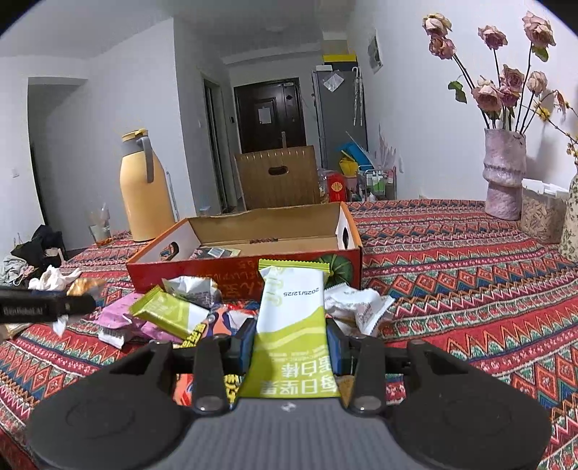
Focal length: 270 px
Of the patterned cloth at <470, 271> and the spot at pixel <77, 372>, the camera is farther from the patterned cloth at <470, 271>.
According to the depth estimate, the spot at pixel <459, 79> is 76.6 centimetres from the camera.
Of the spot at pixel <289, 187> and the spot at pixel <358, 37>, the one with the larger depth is the spot at pixel <358, 37>.
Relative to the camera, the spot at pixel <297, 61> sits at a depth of 383.8 centimetres.
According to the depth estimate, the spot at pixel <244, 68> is 392.7 centimetres from the camera.
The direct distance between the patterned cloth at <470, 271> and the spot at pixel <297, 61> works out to 499.8 centimetres.
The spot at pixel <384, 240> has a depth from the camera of 49.2 centimetres.
